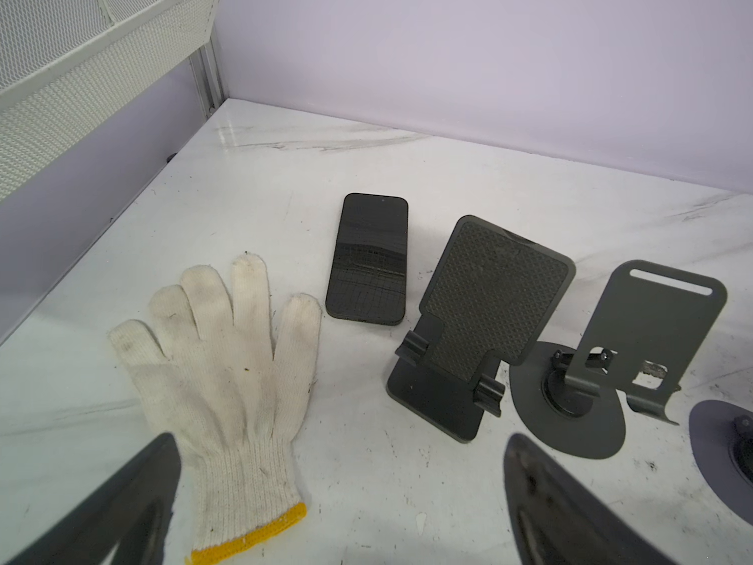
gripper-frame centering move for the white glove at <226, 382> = 9.1 cm to the left, then 10.4 cm down
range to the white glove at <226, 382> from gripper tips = 18.8 cm
